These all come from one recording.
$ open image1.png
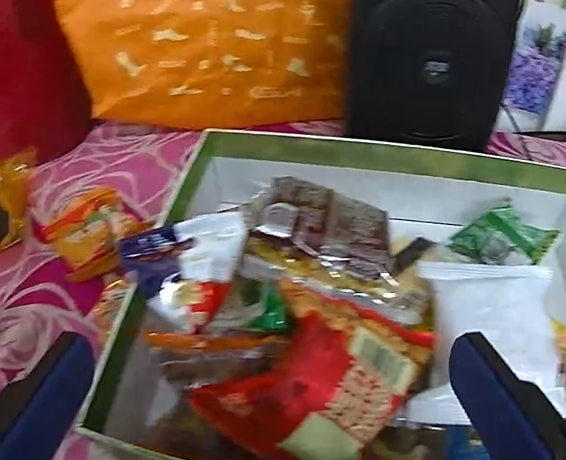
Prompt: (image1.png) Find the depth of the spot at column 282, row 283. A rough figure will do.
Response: Approximately 199 mm.

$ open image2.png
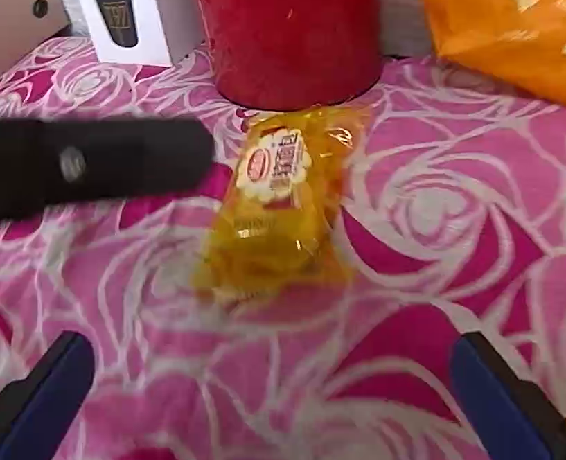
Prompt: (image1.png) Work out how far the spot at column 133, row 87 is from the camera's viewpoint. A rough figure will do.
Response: Approximately 348 mm.

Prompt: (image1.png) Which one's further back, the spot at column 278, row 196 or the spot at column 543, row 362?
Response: The spot at column 278, row 196.

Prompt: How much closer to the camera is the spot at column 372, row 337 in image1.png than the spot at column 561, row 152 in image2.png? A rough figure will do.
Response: 30 mm.

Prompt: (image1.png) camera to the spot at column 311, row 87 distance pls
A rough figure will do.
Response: Approximately 388 mm.

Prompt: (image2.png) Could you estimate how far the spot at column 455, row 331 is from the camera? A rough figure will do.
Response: Approximately 172 mm.

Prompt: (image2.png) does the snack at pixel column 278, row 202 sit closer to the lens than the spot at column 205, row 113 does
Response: Yes.

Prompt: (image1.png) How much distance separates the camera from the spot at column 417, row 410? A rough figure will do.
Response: Approximately 167 mm.

